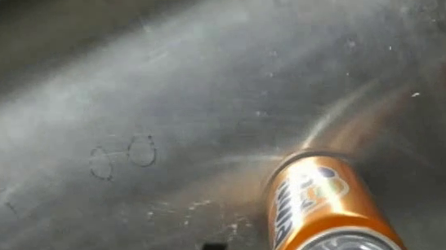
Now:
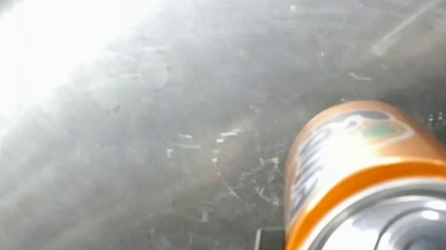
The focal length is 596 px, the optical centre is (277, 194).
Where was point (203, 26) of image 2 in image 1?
[186, 120]
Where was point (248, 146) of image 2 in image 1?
[214, 213]
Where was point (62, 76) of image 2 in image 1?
[66, 149]
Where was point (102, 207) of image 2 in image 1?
out of view
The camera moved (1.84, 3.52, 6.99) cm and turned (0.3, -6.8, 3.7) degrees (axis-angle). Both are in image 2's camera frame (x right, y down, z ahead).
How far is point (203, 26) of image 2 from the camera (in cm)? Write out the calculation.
Match in image 1: (186, 120)
Lens distortion: small
Corrected for the turn = (186, 120) rotated by (-0.3, 6.8, -3.7) degrees = (253, 128)
Disparity in y = 128 - 26 = 102 px
Pixels from centre = 128 - 194 = -66 px
Depth = (focal length * move down - pixels from centre * move ahead) / disparity = (596 * 3.52 - (-66) * 6.99) / 102 = (2097.92 - (-461.34)) / 102 = 2559.26 / 102 = 25.1 cm
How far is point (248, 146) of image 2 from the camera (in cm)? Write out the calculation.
Match in image 1: (214, 213)
Lens distortion: small
Corrected for the turn = (214, 213) rotated by (-0.3, 6.8, -3.7) degrees = (286, 218)
Disparity in y = 218 - 146 = 72 px
Pixels from centre = 218 - 194 = 24 px
Depth = (focal length * move down - pixels from centre * move ahead) / disparity = (596 * 3.52 - 24 * 6.99) / 72 = (2097.92 - 167.76) / 72 = 1930.16 / 72 = 26.8 cm
